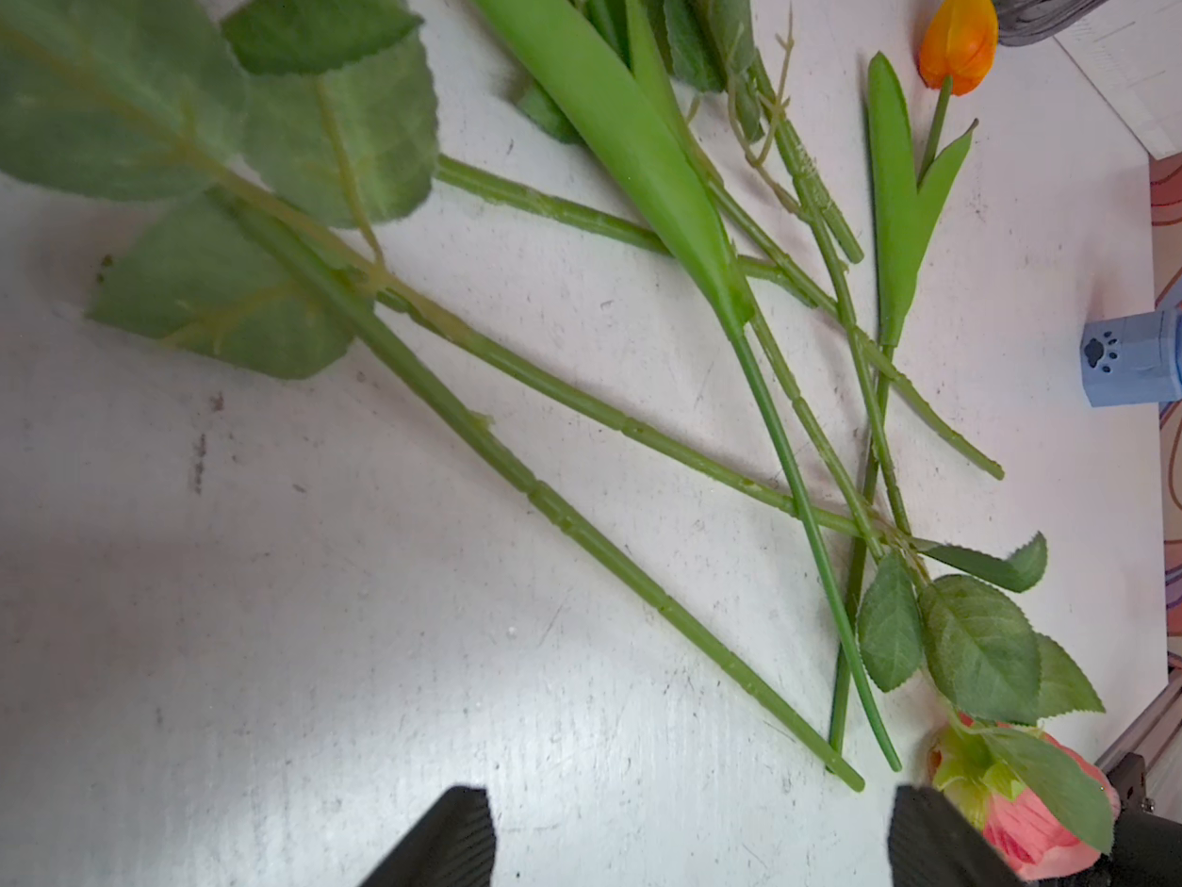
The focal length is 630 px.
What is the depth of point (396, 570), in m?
0.139
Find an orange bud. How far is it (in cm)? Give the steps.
Location: (957, 53)
Edges: (929, 26), (995, 48)
Size in the image = √((995 − 929)² + (48 − 26)²) = 70 px
True size ≈ 3.2 cm
Depth = focal length × true size / size in the image = 630 × 3.2 / 70 = 28.8 cm
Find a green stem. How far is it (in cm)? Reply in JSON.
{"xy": [265, 229], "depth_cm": 11.0}
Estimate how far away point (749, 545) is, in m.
0.215
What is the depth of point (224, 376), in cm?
11.9
